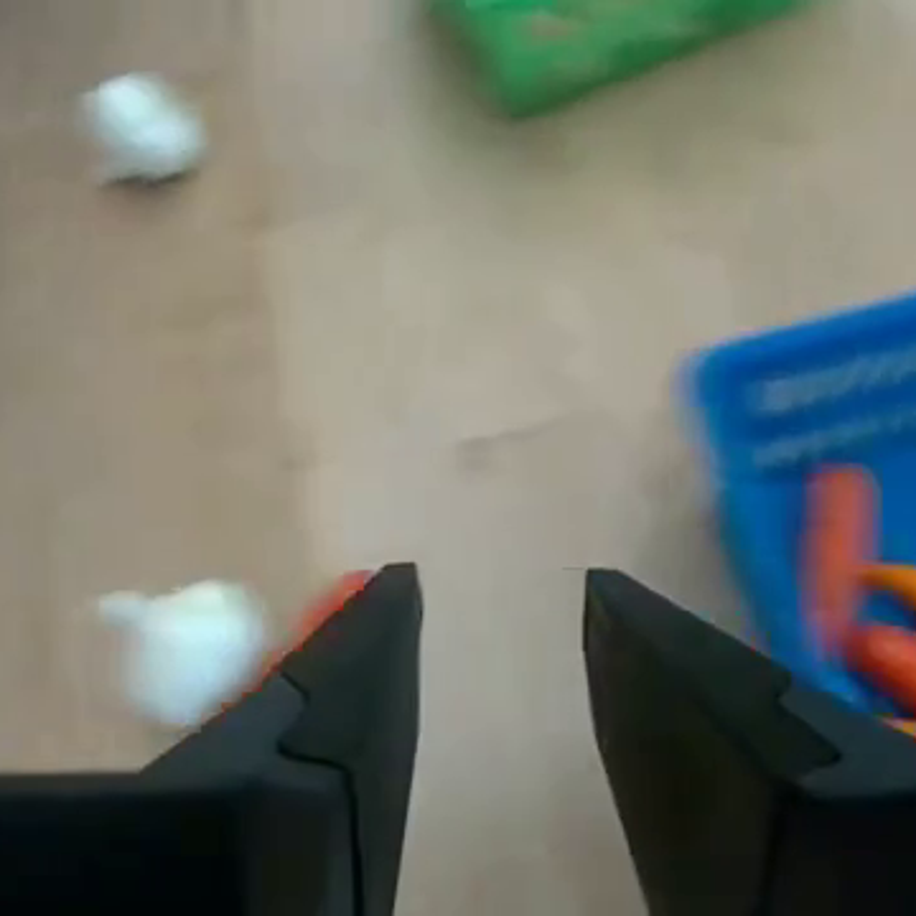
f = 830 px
Operator: Are the jaws located left of the green basket at (553, 47) in this frame?
Robot: Yes
Operator: what move in the camera's directions, left/right, up/down and forward/back, gets the green basket at (553, 47) to where the white bulb at (146, 128) is?
Robot: Left by 13.6 centimeters, down by 1.8 centimeters and forward by 2.0 centimeters
